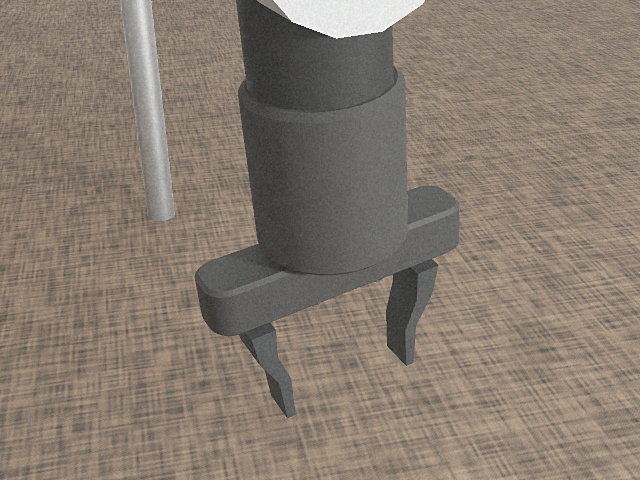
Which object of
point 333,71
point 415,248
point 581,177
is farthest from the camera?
point 581,177

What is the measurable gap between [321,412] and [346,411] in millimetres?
18

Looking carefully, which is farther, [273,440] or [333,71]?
[273,440]

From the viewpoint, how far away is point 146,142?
83.5 cm

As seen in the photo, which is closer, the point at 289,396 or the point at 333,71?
the point at 333,71

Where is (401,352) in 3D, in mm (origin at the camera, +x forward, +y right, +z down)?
(455, 43, 60)

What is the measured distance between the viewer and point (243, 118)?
0.352 m

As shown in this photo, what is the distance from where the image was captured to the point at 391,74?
34.3 centimetres

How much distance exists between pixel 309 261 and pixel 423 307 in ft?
0.313

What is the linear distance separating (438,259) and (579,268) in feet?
0.417

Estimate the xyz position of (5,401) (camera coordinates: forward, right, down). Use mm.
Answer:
(624, -230, 118)

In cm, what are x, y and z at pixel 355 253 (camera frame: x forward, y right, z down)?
(36.4, 1.5, 0.6)

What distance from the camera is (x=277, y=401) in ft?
1.427

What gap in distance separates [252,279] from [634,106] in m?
0.919

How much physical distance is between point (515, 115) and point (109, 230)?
1.847 ft

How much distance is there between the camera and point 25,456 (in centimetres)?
57.2

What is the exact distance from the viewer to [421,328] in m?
0.696

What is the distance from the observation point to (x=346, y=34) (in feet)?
0.976

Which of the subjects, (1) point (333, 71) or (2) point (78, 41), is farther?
(2) point (78, 41)

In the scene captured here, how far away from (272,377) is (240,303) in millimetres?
55

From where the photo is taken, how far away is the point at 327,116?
1.077 feet

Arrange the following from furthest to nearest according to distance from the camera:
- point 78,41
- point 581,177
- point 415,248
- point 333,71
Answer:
1. point 78,41
2. point 581,177
3. point 415,248
4. point 333,71

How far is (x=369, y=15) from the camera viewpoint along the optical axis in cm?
29.8
